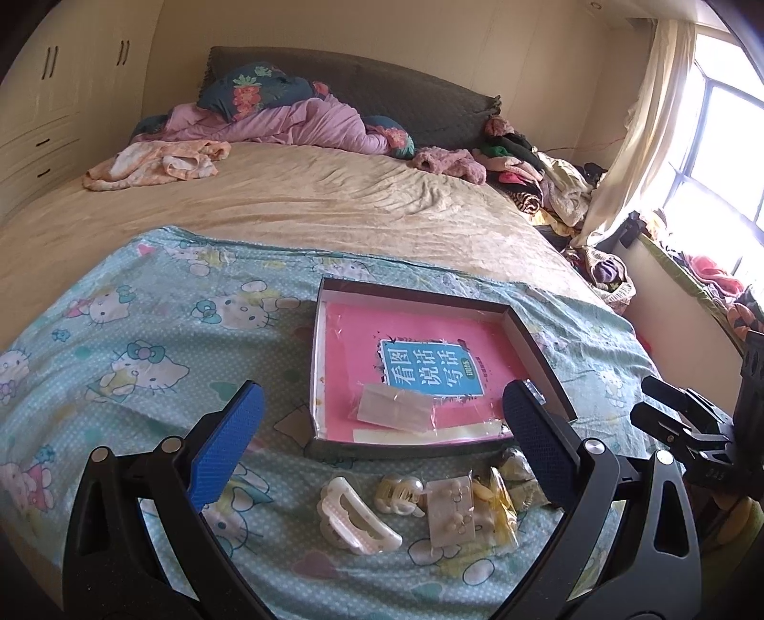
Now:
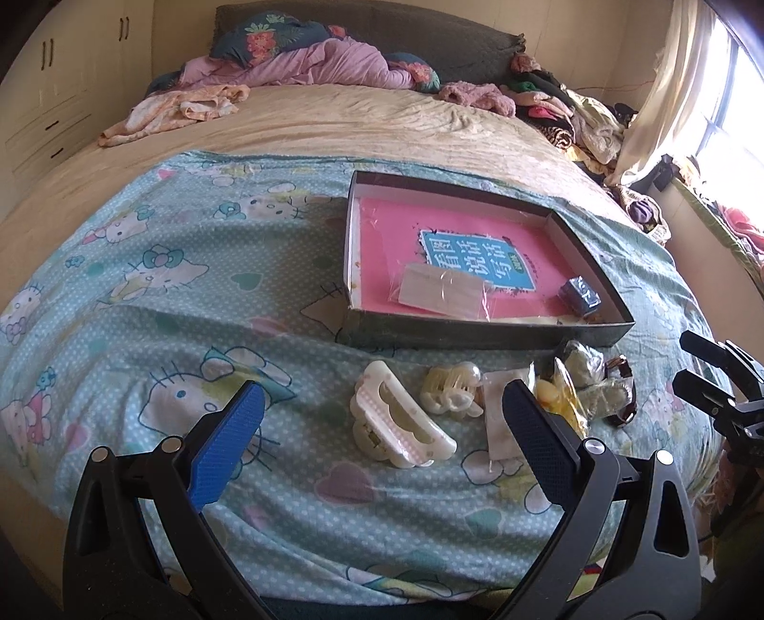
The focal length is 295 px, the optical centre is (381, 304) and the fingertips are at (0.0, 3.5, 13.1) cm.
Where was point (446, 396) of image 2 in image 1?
[394, 503]
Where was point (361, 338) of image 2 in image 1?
[325, 454]
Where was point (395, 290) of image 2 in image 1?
[354, 408]
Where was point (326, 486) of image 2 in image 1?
[301, 567]
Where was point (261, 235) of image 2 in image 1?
[236, 344]
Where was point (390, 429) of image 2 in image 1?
[349, 529]
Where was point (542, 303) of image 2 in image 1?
[489, 407]
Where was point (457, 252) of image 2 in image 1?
[413, 363]
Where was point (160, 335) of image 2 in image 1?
[152, 435]
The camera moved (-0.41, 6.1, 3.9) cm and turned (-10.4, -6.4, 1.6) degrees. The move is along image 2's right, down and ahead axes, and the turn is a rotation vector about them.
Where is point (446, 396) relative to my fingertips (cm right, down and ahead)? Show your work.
In image 1: (394, 503)
Lens distortion: too large to triangulate
Depth: about 17.2 cm
Right of the camera: about 4.0 cm
Down from the camera: about 5.6 cm
Offset = (right, down, depth) - fingertips = (4.0, 5.6, 17.2) - (0.0, 3.5, 13.1) = (4.0, 2.1, 4.1) cm
Is that point where the fingertips would close? no
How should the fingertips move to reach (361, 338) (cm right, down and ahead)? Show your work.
In image 1: (325, 454)
Lens distortion: too large to triangulate
Depth: about 20.3 cm
Right of the camera = (x - centre x) * depth / focal length = (361 - 381) * 20.3 / 295 = -1.4 cm
Down from the camera = (y - centre y) * depth / focal length = (338 - 304) * 20.3 / 295 = 2.3 cm
Offset = (right, down, depth) - fingertips = (-1.4, 2.3, 20.3) - (0.0, 3.5, 13.1) = (-1.4, -1.2, 7.2) cm
Is that point where the fingertips would close? no
